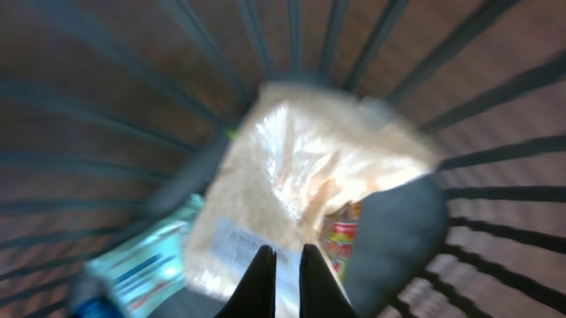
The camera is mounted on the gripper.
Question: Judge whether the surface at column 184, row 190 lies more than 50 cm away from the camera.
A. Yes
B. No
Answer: B.

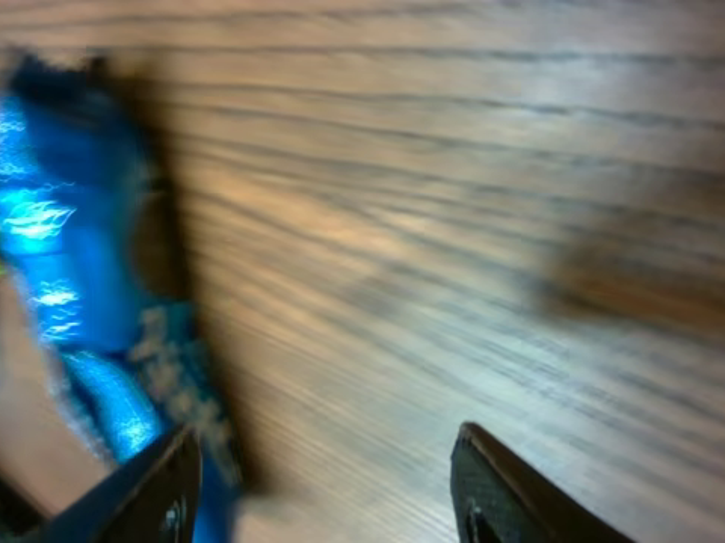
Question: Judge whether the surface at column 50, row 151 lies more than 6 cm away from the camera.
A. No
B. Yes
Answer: B.

